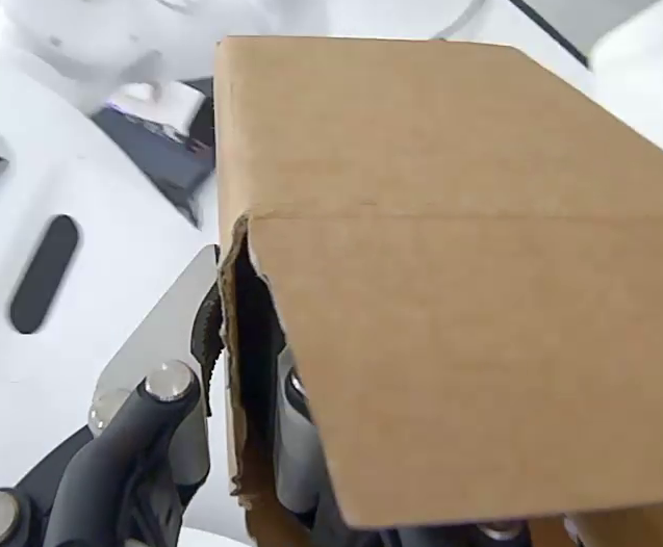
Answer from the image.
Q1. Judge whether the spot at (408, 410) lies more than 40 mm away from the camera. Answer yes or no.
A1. yes

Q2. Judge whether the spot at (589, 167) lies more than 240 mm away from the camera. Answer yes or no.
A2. no

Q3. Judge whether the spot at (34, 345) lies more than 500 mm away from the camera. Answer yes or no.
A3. no

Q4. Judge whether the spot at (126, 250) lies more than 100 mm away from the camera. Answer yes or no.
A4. yes

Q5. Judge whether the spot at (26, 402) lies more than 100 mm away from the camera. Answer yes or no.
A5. yes

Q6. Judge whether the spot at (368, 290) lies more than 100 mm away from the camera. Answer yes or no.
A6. no

